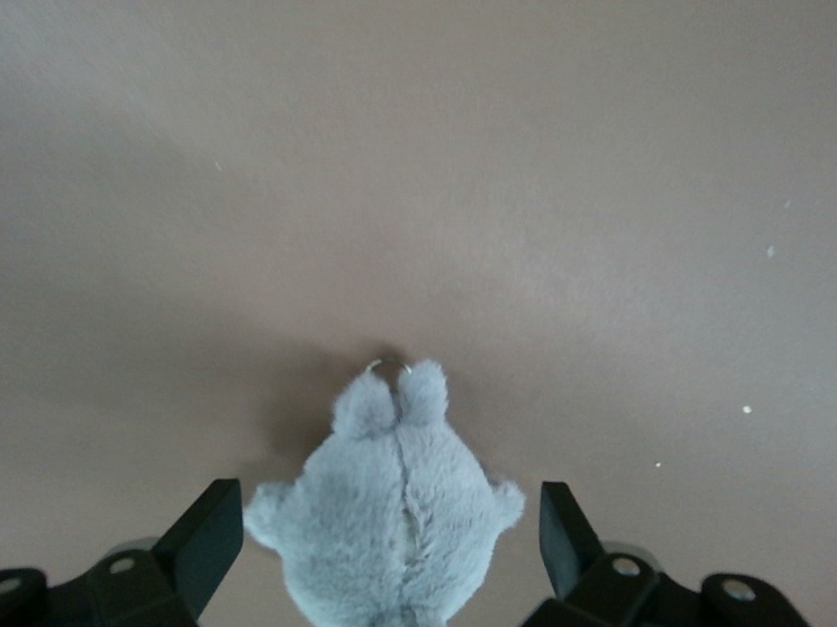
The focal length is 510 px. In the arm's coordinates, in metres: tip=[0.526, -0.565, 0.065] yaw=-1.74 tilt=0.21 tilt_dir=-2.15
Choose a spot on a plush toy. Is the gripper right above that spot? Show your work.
Plush toy: pixel (392, 521)
Where the gripper would land: (389, 506)
Error right in the picture ≈ 0.001 m
Error up in the picture ≈ -0.005 m
Picture right, in the arm's axes = (cos(yaw), sin(yaw)) = (cos(-1.74), sin(-1.74)) = (-0.168, -0.986)
Picture up, in the arm's axes = (-sin(yaw), cos(yaw)) = (0.986, -0.168)
Move = error right * picture right + error up * picture up = 0.001 * (-0.168, -0.986) + (-0.005) * (0.986, -0.168) = (-0.005, 0.000) m
Goal = tip + move = (0.526, -0.565) + (-0.005, 0.000) = (0.521, -0.565) m
Length of the move = sqrt((-0.005)^2 + 0.000^2) = 0.005 m
Lined up (within 0.02 m)? 0.005 < 0.02, so yes
